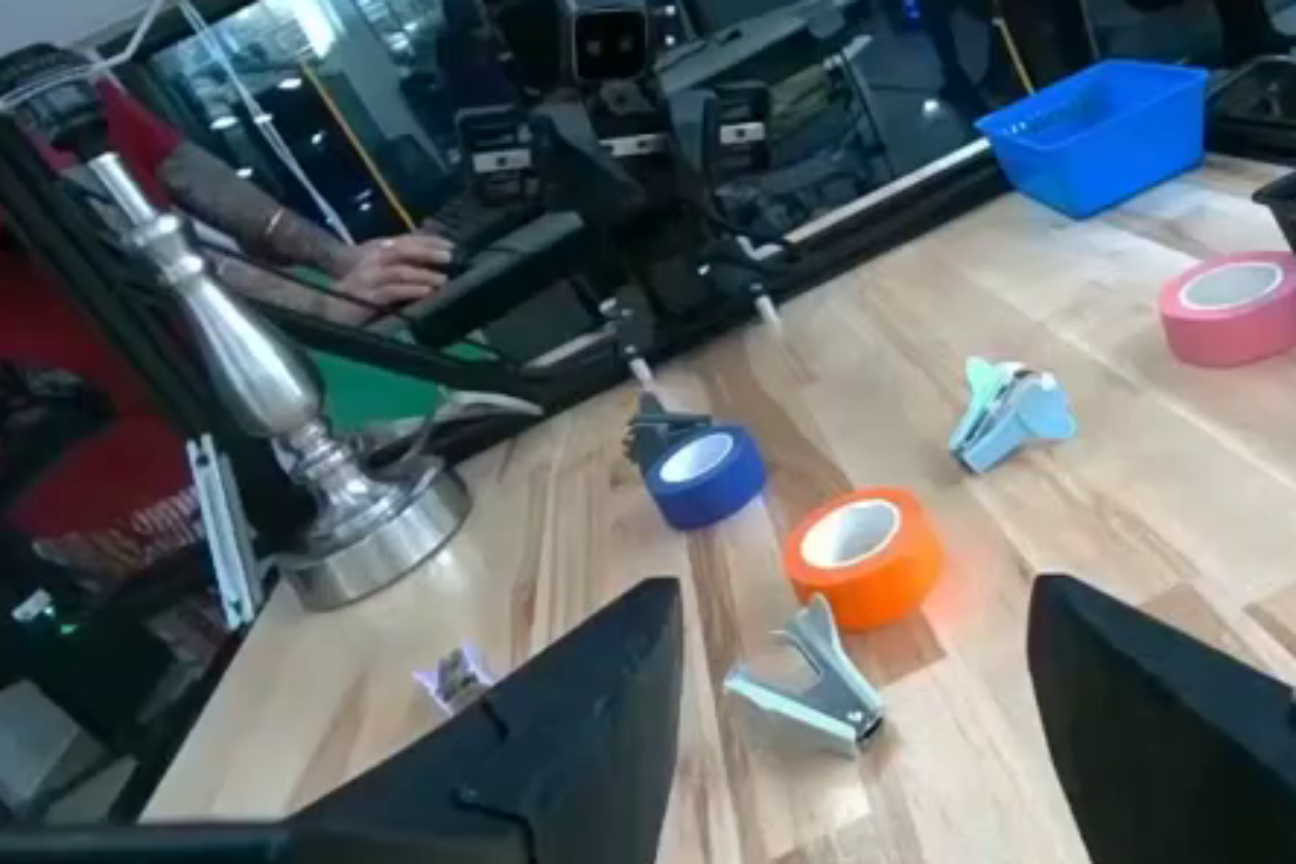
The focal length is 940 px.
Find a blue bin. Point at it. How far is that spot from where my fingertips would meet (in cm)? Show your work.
Where the fingertips would meet: pixel (866, 609), depth ≈ 10.9 cm
Blue bin: pixel (1101, 132), depth ≈ 59.6 cm
Forward = object depth - fingertip depth = 59.6 - 10.9 = 48.7 cm
Right of the fingertips ≈ 19.7 cm
Down from the fingertips ≈ -22.0 cm
Total distance = sqrt(forward^2 + right^2 + down^2) = sqrt(48.7^2 + 19.7^2 + (-22.0)^2) = 57.0 cm
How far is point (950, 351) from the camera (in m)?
0.54
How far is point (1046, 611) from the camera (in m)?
0.10
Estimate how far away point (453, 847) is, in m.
0.05
